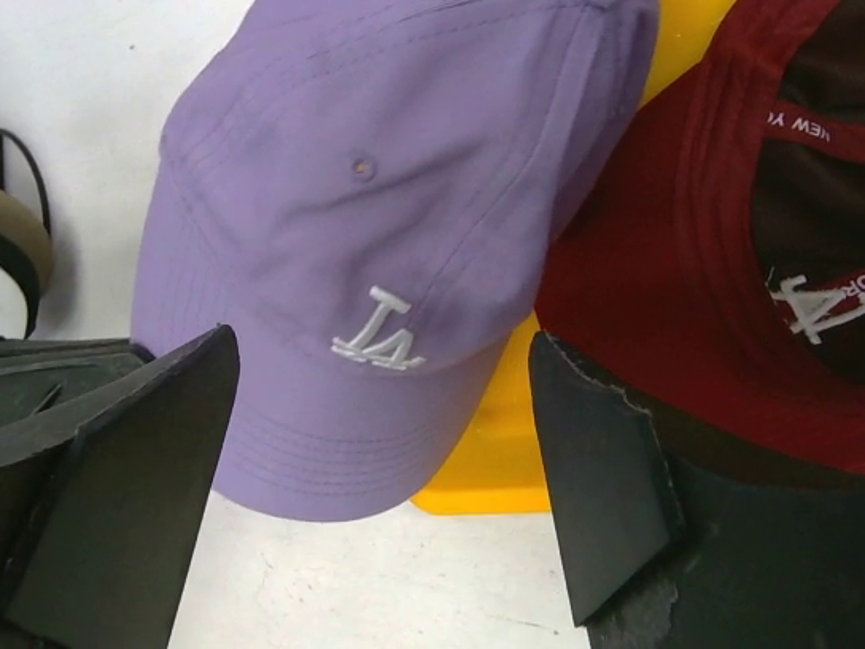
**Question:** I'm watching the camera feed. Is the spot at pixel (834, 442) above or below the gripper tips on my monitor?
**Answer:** In the frame, the spot at pixel (834, 442) is below the gripper tips.

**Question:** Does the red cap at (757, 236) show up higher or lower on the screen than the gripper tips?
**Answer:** In the image, the red cap at (757, 236) appears higher than the gripper tips.

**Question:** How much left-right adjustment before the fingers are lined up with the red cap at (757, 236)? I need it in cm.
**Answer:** Around 14.4cm to the right.

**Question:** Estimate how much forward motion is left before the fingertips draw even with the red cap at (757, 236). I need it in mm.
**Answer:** I'd say 86mm.

